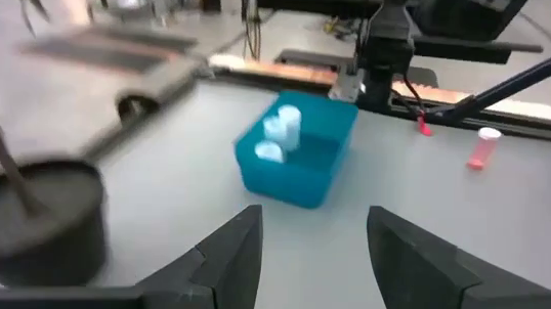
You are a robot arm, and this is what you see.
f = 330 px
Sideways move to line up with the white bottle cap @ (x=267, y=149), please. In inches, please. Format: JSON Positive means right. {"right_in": -1.3}
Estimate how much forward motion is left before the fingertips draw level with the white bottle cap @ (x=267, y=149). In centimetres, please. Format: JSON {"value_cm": 28.9}
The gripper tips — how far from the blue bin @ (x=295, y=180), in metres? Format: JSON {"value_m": 0.281}
